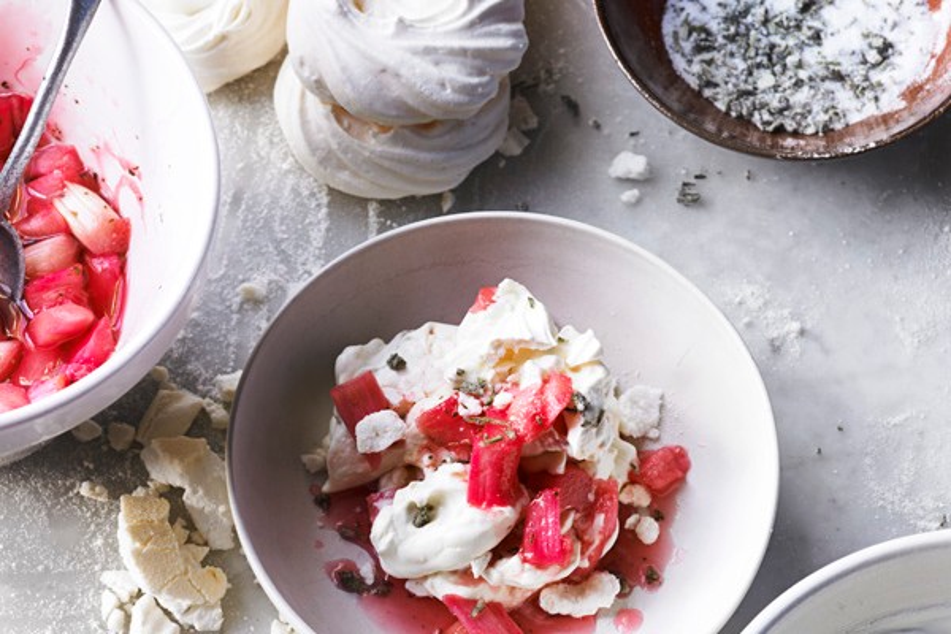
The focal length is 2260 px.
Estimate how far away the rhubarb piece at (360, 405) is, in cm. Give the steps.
Edge pixels: (330, 392), (354, 435)
True span ≈ 1.5 cm
Span in the image = √((354 - 330)² + (435 - 392)²) = 49 px
Distance = focal length · true span / span in the image = 2260 · 1.5 / 49 = 69.2 cm
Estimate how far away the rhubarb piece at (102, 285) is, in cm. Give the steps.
Edge pixels: (113, 255), (113, 324)
True span ≈ 2.1 cm
Span in the image = 324 - 255 = 69 px
Distance = focal length · true span / span in the image = 2260 · 2.1 / 69 = 68.8 cm
